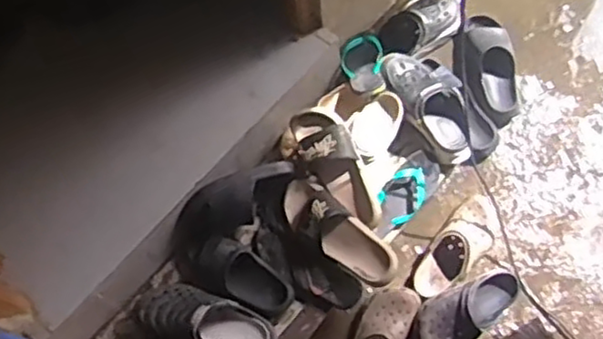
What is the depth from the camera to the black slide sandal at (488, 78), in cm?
176.3
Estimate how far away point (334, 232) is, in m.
1.482
